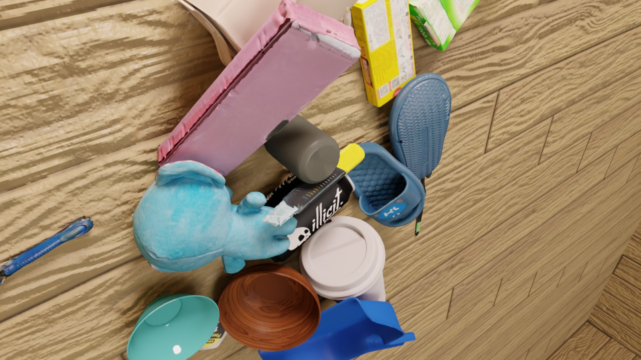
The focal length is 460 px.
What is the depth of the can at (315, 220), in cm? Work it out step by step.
Edges: (271, 258), (352, 184)
True size across the view ≈ 14.7 cm
Size in pixels = √((352 − 271)² + (258 − 184)²) = 110 px
Distance = focal length × true size ÷ size in pixels = 460 × 14.7 ÷ 110 = 61.5 cm
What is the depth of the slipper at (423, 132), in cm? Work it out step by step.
Edges: (436, 73), (413, 173)
True size across the view ≈ 16.0 cm
Size in pixels = √((436 − 413)² + (173 − 73)²) = 103 px
Distance = focal length × true size ÷ size in pixels = 460 × 16.0 ÷ 103 = 71.5 cm
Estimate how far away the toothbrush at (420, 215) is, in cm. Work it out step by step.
Edges: (427, 175), (414, 234)
True size across the view ≈ 11.7 cm
Size in pixels = √((427 − 414)² + (234 − 175)²) = 60 px
Distance = focal length × true size ÷ size in pixels = 460 × 11.7 ÷ 60 = 89.7 cm
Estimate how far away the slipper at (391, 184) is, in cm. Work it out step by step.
Edges: (356, 165), (416, 217)
True size across the view ≈ 12.5 cm
Size in pixels = √((416 − 356)² + (217 − 165)²) = 79 px
Distance = focal length × true size ÷ size in pixels = 460 × 12.5 ÷ 79 = 72.8 cm
